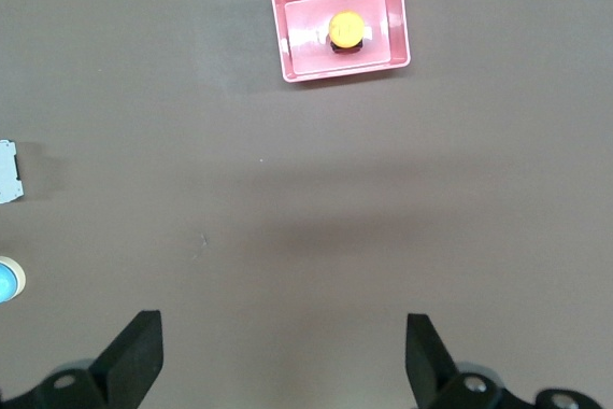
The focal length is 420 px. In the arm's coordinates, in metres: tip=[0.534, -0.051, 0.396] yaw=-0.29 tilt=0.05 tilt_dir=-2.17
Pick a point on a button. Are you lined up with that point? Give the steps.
Button: pixel (346, 28)
Where the gripper would land: (308, 170)
Gap right in the image ≈ 0.045 m
Gap up in the image ≈ 0.167 m
Image right, in the arm's axes = (cos(yaw), sin(yaw)) = (cos(-0.29), sin(-0.29)) = (0.958, -0.286)
Image up, in the arm's axes = (-sin(yaw), cos(yaw)) = (0.286, 0.958)
Move = gap right · image right + gap up · image up = 0.045 · (0.958, -0.286) + 0.167 · (0.286, 0.958) = (0.091, 0.147) m
Target = tip + move = (0.534, -0.051) + (0.091, 0.147) = (0.625, 0.096) m
Length of the move = √(0.091² + 0.147²) = 0.173 m
Lined up (within 0.02 m)? 0.173 ≥ 0.02, so no
